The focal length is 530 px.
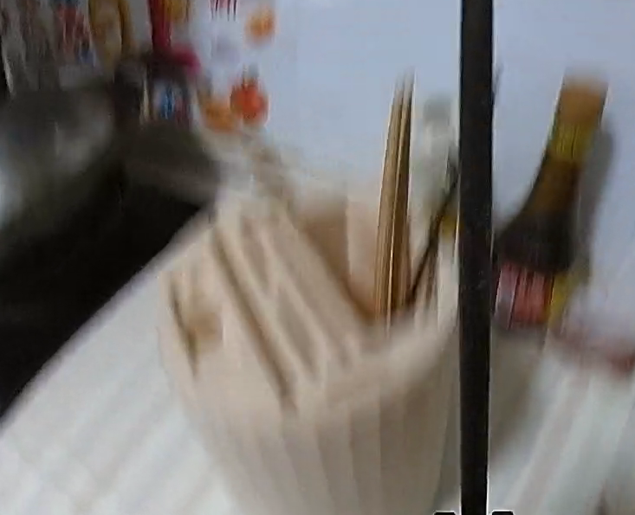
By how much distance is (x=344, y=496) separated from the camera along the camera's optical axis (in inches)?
10.34

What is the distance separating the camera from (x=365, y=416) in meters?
0.220

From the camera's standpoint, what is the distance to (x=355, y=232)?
0.302 m

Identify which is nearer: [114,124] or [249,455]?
[249,455]

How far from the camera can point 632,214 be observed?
40.7 centimetres

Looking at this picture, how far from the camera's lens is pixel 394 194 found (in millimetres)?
257

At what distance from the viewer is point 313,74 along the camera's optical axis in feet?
1.785

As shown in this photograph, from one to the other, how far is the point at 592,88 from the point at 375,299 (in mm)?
229

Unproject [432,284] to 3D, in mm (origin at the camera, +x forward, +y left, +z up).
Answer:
(258, -56, -13)

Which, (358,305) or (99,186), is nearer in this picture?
(358,305)

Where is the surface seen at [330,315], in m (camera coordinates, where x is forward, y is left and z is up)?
(0.246, -0.006, -0.027)

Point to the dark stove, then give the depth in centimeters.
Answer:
[32,312], 56.7 centimeters

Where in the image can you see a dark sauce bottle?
[552, 216]

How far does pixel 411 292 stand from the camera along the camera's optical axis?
10.28 inches

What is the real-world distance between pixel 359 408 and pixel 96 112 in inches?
20.65

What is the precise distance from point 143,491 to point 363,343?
28.6 cm

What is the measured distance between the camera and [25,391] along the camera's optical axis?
494 millimetres

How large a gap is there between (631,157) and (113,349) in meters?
0.509

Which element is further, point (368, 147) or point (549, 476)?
point (368, 147)
